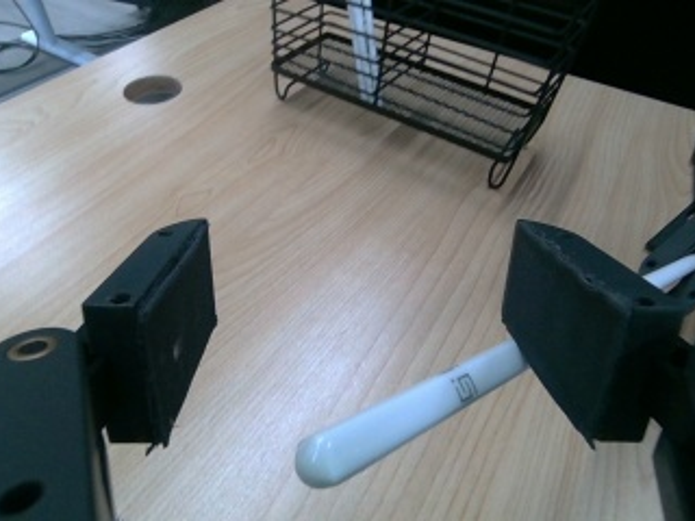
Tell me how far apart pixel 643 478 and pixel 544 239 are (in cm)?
17.6

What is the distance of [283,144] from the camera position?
0.357m

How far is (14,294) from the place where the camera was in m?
0.250

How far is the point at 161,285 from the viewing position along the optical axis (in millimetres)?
77

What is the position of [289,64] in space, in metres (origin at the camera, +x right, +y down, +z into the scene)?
(-0.052, -0.176, 0.420)

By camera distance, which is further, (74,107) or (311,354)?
(74,107)

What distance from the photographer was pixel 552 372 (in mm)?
90

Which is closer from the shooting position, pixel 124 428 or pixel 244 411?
pixel 124 428

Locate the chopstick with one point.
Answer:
[413, 413]

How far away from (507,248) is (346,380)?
13.9cm

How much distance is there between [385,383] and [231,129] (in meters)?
0.239

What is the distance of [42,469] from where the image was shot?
48 mm

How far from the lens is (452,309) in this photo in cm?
26.3

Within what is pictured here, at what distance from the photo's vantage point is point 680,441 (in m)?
0.069

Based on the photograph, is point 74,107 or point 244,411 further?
point 74,107

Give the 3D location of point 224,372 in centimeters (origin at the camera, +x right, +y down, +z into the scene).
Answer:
(-6.0, 5.5, 22.8)

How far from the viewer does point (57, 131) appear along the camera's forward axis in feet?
1.154

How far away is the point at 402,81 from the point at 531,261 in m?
0.359
